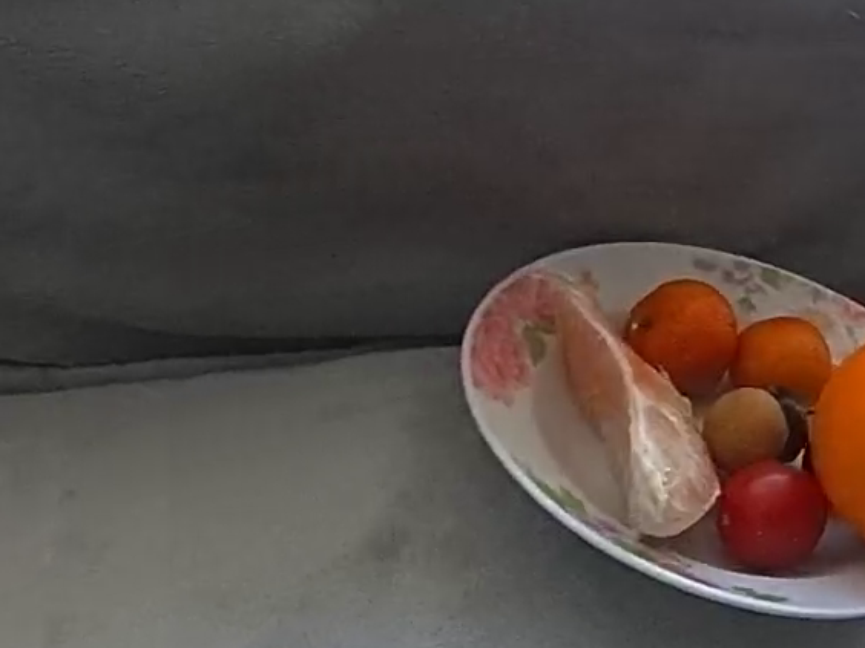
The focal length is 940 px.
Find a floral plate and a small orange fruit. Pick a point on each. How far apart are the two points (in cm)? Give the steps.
Floral plate: pixel (514, 386), depth ≈ 29.1 cm
Small orange fruit: pixel (684, 325), depth ≈ 30.5 cm
Offset across the image ≈ 6.0 cm
Depth offset = 30.5 - 29.1 = 1.4 cm
Straight-line distance = sqrt(offset across the image^2 + depth offset^2) = sqrt(6.0^2 + 1.4^2) = 6.2 cm
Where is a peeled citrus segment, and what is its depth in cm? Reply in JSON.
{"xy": [626, 400], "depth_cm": 26.5}
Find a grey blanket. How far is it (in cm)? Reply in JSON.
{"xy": [353, 40], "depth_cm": 24.2}
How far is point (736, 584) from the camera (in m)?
0.235
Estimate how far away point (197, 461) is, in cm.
27.9
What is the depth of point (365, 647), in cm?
23.6
